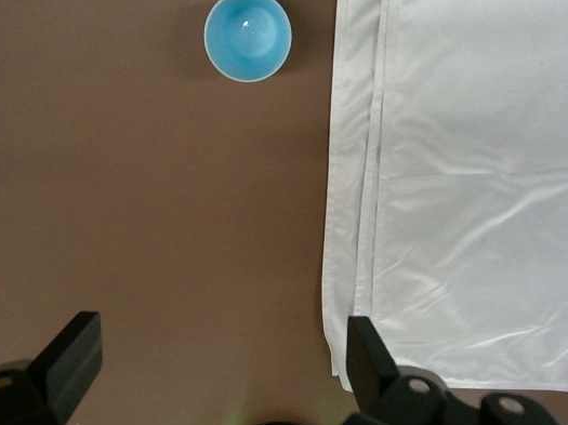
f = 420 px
Operator: Going 0.1 metres along the direction the fingers point: short of the cup at <248, 34> still?
Robot: yes
Operator: What would it take, sideways and vertically, for the arm to point at the cup at <248, 34> in meters?
Robot: right by 0.007, up by 0.185
